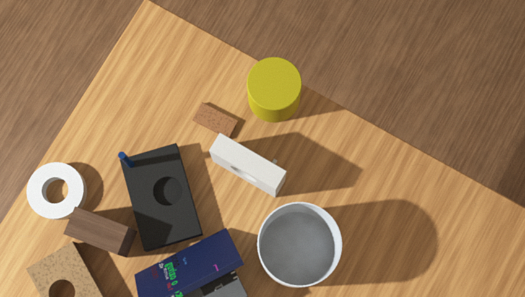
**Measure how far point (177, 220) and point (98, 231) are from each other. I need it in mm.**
93

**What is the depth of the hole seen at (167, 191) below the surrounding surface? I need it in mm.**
10

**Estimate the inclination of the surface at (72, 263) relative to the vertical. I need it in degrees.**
90

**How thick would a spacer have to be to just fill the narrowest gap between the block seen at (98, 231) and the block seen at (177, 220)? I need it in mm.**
5

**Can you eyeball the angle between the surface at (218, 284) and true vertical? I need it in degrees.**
90

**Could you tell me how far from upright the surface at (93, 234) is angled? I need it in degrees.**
90

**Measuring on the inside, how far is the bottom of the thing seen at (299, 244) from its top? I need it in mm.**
79

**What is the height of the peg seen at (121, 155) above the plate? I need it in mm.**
61

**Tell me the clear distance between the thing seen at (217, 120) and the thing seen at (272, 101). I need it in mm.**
21

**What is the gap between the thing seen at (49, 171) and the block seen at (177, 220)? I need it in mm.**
49

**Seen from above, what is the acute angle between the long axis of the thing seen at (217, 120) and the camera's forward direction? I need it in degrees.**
60

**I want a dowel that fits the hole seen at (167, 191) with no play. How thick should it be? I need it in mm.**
35

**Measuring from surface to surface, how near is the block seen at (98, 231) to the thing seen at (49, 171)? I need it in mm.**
9

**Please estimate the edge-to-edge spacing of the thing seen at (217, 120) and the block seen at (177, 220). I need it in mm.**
36

